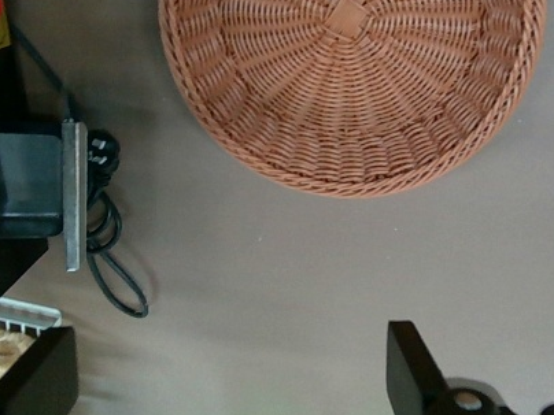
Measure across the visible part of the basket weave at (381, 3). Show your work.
True size: about 28.7 cm
Edges: (161, 3), (545, 3)
Apparent size = 545 - 161 = 384 px
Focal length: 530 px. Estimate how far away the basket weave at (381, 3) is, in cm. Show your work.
Distance = focal length * true size / apparent size = 530 * 28.7 / 384 = 39.6 cm
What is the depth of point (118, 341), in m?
0.641
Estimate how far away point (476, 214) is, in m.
0.515
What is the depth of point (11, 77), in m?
0.502
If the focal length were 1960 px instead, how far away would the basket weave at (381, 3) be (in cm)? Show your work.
Distance = focal length * true size / apparent size = 1960 * 28.7 / 384 = 146.5 cm
